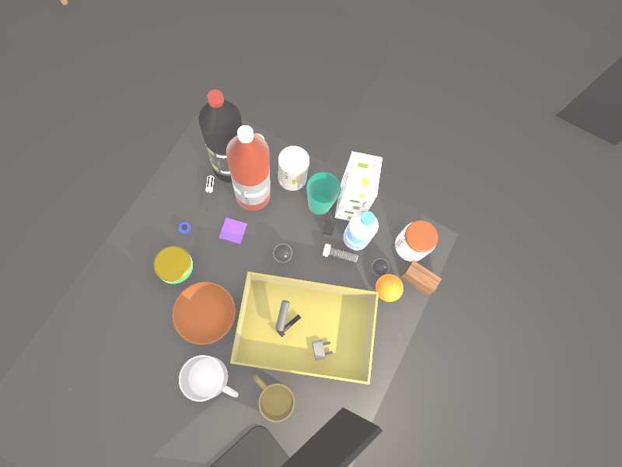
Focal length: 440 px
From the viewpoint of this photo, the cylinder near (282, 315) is 99.6 centimetres away.
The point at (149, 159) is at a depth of 197.8 centimetres.
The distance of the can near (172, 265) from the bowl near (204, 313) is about 13.3 centimetres.
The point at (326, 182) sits 108.1 centimetres from the camera.
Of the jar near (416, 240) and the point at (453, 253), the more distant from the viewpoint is the point at (453, 253).
